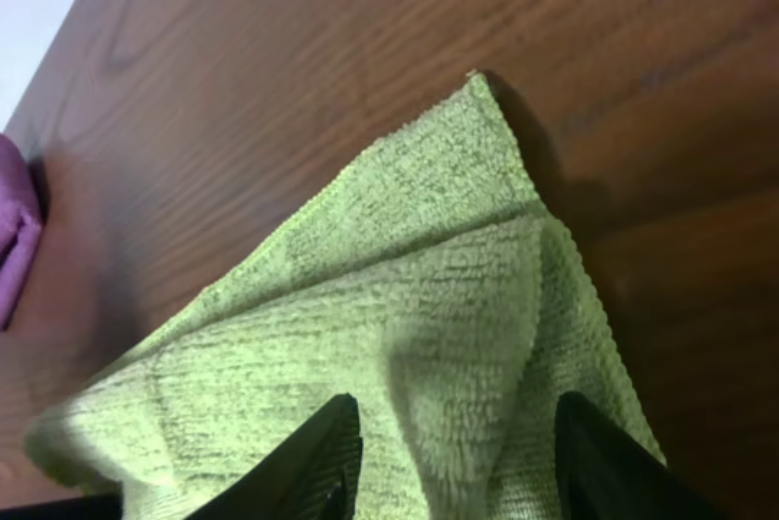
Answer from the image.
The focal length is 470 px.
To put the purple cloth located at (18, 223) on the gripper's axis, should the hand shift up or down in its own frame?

In the end effector's frame, the vertical direction toward the purple cloth located at (18, 223) is down.

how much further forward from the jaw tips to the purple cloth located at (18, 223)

The along-axis distance from the fingertips to the purple cloth located at (18, 223) works out to 26 cm.

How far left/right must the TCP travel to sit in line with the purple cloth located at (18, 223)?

Centering the tool tip on the purple cloth located at (18, 223) calls for a sideways translation of 33 cm left.

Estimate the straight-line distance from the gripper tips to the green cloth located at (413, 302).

The Euclidean distance from the gripper fingertips to the green cloth located at (413, 302) is 3 cm.

